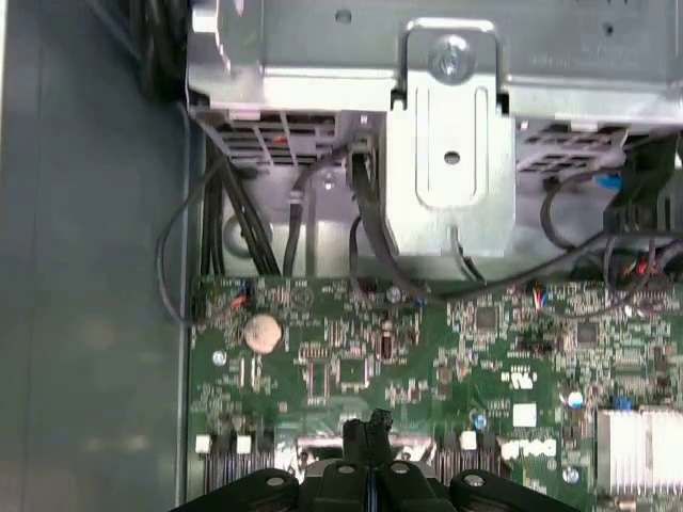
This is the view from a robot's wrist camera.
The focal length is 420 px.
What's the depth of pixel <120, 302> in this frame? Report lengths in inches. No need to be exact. Close to 6 inches.
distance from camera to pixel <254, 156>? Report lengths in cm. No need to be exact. The depth is 22 centimetres.
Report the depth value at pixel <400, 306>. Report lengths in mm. Around 235 millimetres.
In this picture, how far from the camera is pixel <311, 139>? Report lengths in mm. Roughly 192 millimetres.
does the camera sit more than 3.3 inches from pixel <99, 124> Yes
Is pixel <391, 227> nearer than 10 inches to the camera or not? Yes
